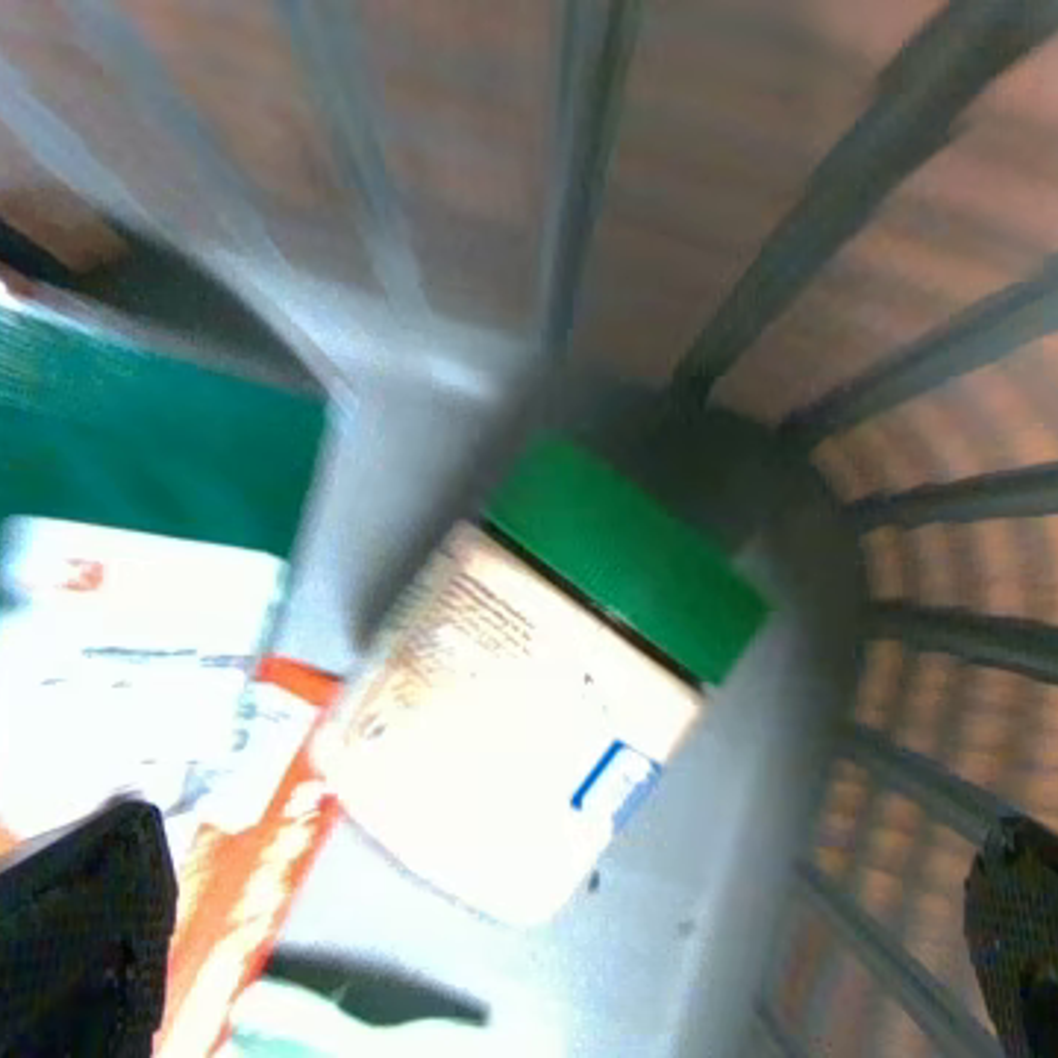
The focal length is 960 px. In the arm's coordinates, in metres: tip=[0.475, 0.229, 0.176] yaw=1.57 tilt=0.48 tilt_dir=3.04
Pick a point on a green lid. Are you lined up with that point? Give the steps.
Green lid: pixel (636, 559)
Going straight down, the gripper lands at: (545, 715)
Gap right in the picture ≈ 0.018 m
Gap up in the picture ≈ 0.031 m
Picture right, in the arm's axes = (cos(yaw), sin(yaw)) = (cos(1.57), sin(1.57)) = (0.001, 1.000)
Picture up, in the arm's axes = (-sin(yaw), cos(yaw)) = (-1.000, 0.001)
Move = gap right × picture right + gap up × picture up = 0.018 × (0.001, 1.000) + 0.031 × (-1.000, 0.001) = (-0.031, 0.018) m
Target = tip + move = (0.475, 0.229) + (-0.031, 0.018) = (0.444, 0.247) m
Length of the move = √((-0.031)² + 0.018²) = 0.036 m
Lined up (within 0.02 m)? 0.036 ≥ 0.02, so no
